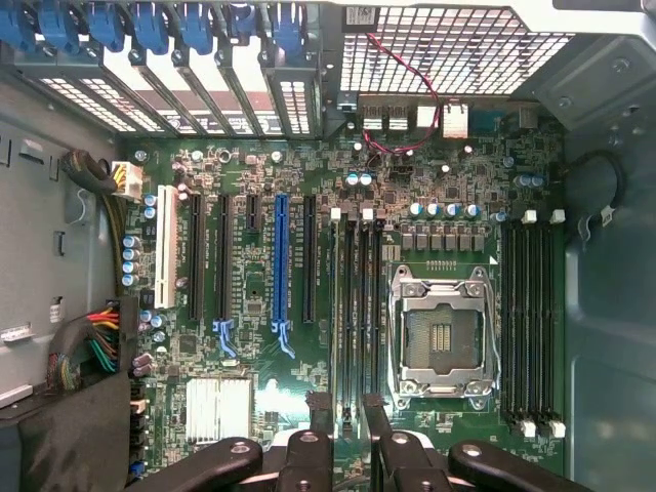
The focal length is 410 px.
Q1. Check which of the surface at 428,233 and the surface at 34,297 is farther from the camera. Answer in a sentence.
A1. The surface at 428,233, it's more distant.

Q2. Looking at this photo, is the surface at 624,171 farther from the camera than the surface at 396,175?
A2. nope

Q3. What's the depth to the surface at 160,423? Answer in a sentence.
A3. The depth is 289 mm.

